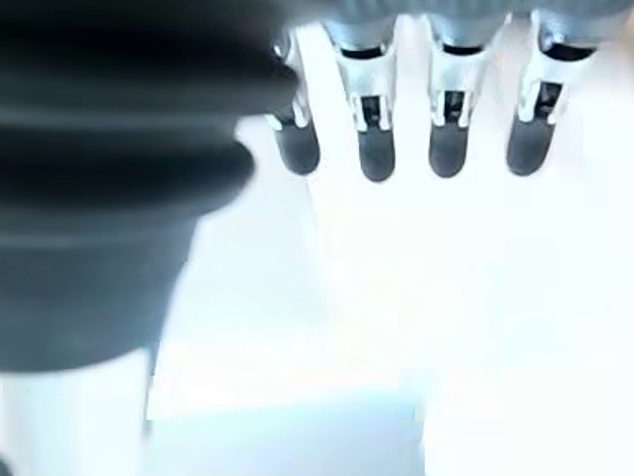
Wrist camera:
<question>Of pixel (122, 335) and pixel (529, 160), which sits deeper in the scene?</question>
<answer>Pixel (529, 160).</answer>
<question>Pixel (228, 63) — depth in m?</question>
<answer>Roughly 0.06 meters.</answer>
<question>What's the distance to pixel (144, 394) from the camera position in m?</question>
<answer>Roughly 0.09 meters.</answer>
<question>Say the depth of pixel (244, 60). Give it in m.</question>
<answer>Roughly 0.06 meters.</answer>
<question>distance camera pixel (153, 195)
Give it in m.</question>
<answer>Roughly 0.06 meters.</answer>
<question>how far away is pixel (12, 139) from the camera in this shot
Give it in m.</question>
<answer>Roughly 0.06 meters.</answer>
